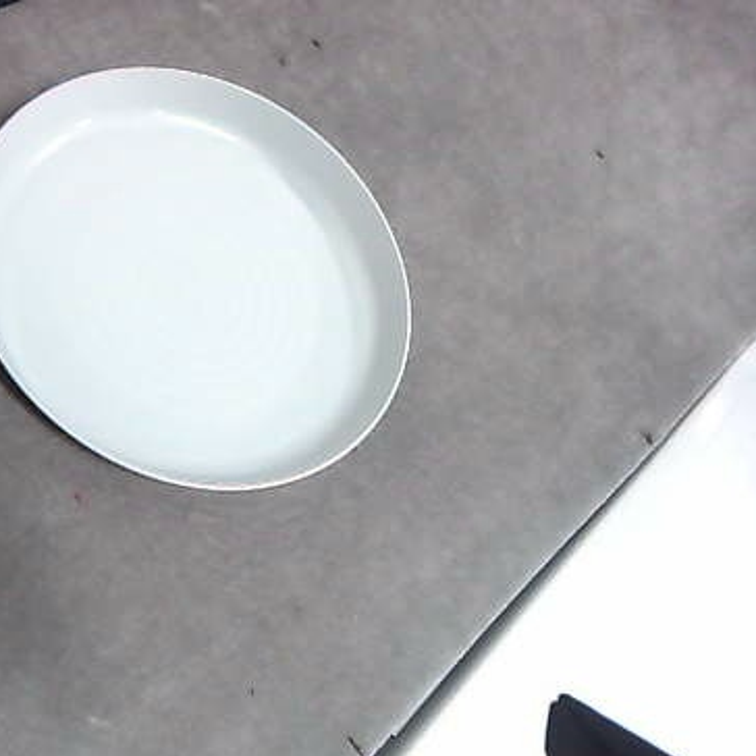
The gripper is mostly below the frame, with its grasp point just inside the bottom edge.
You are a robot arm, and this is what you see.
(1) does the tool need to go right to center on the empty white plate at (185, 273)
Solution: No
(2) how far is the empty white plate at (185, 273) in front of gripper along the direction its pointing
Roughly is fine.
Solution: Around 30 centimeters forward.
